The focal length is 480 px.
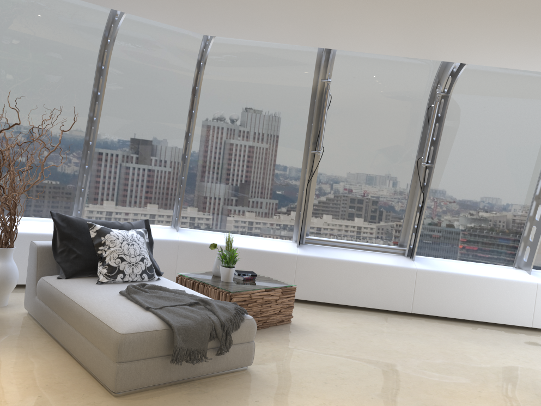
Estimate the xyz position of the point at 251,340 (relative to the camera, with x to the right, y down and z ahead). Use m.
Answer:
(-0.15, 1.07, 3.78)

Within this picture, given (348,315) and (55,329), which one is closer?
(55,329)

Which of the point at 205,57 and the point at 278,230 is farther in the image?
the point at 278,230

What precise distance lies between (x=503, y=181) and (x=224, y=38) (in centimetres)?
400

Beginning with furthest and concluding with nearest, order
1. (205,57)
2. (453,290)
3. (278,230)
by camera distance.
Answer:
(278,230) → (453,290) → (205,57)

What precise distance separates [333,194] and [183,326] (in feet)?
12.0

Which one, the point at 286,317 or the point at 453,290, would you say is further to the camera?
the point at 453,290

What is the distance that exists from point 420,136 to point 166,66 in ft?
10.8

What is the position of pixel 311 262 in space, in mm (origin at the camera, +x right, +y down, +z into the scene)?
(533, 764, 6220)

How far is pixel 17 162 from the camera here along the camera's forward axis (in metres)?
5.52

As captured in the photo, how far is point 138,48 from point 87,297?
3166 mm

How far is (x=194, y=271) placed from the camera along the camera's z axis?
625 centimetres

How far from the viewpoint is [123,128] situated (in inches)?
234

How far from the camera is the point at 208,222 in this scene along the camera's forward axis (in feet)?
22.0

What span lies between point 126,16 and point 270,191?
109 inches

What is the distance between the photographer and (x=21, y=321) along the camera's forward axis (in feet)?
14.1

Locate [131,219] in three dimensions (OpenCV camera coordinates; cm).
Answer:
(-186, 22, 642)

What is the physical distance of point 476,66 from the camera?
5681mm

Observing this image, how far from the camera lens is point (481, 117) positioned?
609 cm

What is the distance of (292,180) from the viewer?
6.47 metres

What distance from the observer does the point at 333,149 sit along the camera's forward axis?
631 centimetres

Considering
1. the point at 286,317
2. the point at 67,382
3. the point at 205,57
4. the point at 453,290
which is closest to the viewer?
the point at 67,382

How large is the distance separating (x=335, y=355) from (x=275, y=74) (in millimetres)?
3441
